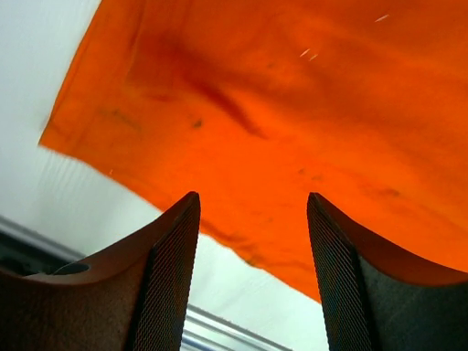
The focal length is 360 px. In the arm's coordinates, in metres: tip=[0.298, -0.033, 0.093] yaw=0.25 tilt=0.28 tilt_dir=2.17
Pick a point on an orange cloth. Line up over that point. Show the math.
Orange cloth: at (254, 74)
Spot straight below the gripper: (265, 119)
Gap right in the picture ≈ -0.007 m
Gap up in the picture ≈ 0.026 m
Picture right, in the arm's axes = (cos(yaw), sin(yaw)) = (cos(0.25), sin(0.25)) = (0.969, 0.247)
Picture up, in the arm's axes = (-sin(yaw), cos(yaw)) = (-0.247, 0.969)
Move = gap right × picture right + gap up × picture up = -0.007 × (0.969, 0.247) + 0.026 × (-0.247, 0.969) = (-0.013, 0.023) m
Target = tip + move = (0.298, -0.033) + (-0.013, 0.023) = (0.285, -0.010) m
Length of the move = √((-0.013)² + 0.023²) = 0.026 m
Already lined up (within 0.02 m)? 0.026 ≥ 0.02, so no
